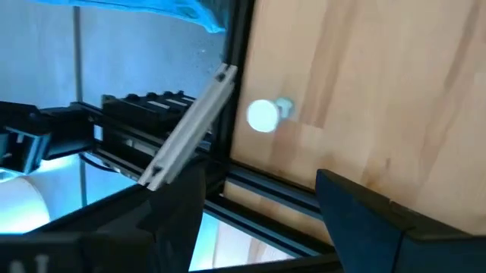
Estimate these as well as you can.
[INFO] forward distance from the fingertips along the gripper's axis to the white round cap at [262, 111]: 10.3 centimetres
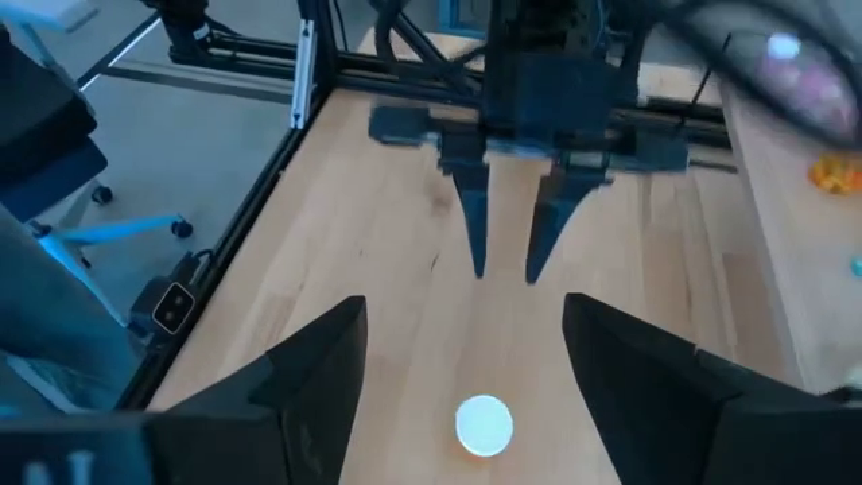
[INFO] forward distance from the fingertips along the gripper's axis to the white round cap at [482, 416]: 18.5 centimetres
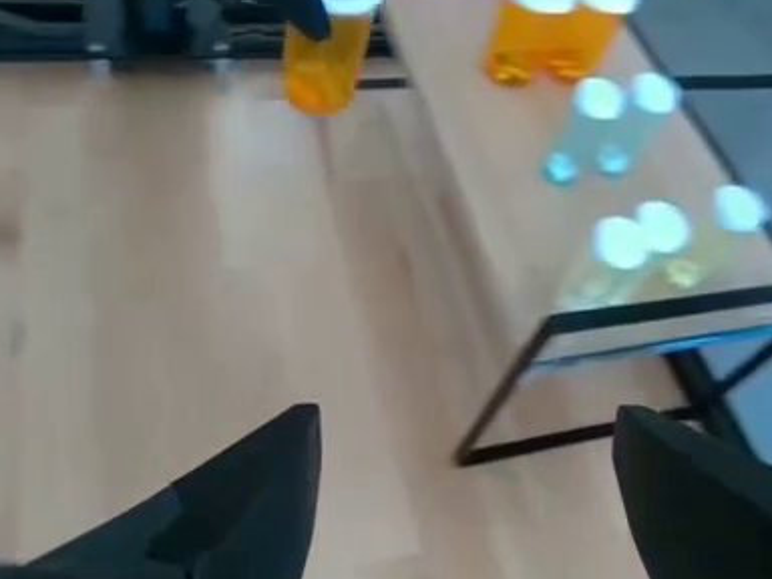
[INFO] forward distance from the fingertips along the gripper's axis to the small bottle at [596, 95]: 29.4 centimetres
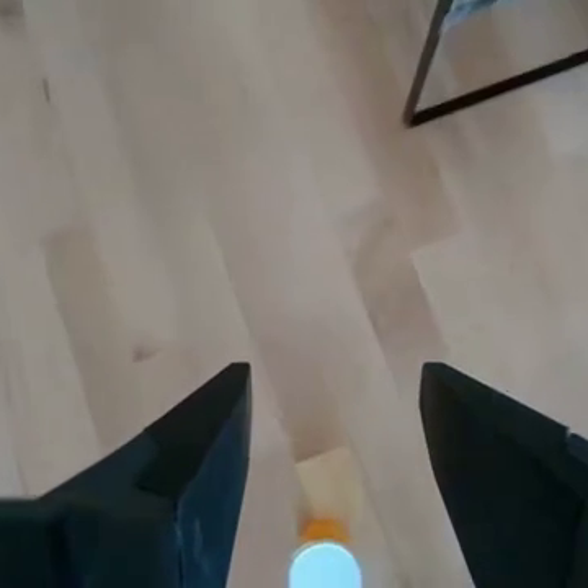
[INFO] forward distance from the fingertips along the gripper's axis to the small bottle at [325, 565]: 15.8 centimetres
